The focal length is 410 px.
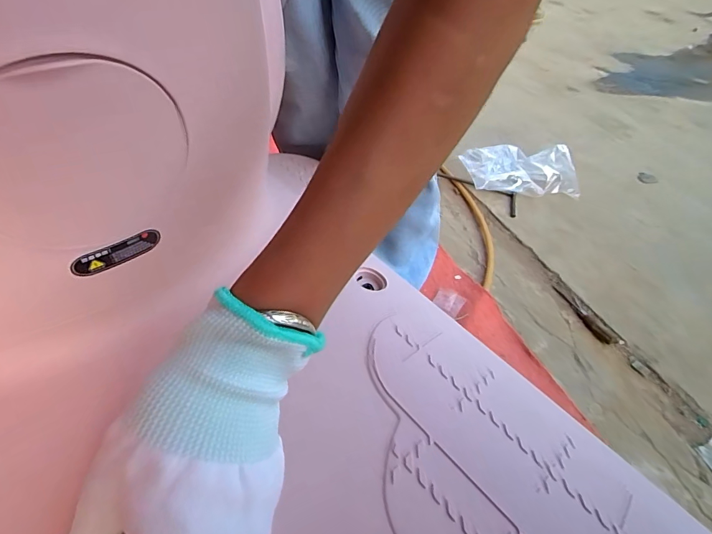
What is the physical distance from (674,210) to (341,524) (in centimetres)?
121.2

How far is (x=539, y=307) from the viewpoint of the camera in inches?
31.53

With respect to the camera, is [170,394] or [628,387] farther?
[628,387]

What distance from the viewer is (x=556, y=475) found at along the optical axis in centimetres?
22.6

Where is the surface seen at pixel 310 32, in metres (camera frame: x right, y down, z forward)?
(-0.038, -0.202, 0.354)

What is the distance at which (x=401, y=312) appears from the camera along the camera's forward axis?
297mm

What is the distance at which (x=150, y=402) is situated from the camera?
14.6cm

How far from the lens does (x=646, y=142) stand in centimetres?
122.8

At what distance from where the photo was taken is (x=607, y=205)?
1.103 meters

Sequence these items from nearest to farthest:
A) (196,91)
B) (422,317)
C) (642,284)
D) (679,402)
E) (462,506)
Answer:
(196,91)
(462,506)
(422,317)
(679,402)
(642,284)

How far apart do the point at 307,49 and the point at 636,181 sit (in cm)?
113.7

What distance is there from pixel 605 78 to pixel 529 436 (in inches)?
79.64

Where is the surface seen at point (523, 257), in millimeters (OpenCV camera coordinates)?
(376, -21, 909)

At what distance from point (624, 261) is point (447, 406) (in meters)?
0.882

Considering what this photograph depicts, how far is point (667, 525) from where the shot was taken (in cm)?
22.6

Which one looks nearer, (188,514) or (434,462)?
(188,514)

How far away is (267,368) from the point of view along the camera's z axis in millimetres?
160

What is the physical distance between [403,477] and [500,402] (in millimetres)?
80

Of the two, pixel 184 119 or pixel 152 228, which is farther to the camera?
pixel 152 228

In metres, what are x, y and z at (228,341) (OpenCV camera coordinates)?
(-0.046, 0.027, 0.150)

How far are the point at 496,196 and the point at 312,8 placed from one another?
80.9 cm

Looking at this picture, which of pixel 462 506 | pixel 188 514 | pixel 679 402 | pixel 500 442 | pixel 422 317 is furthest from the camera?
pixel 679 402

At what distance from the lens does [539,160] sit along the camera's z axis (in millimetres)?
1126
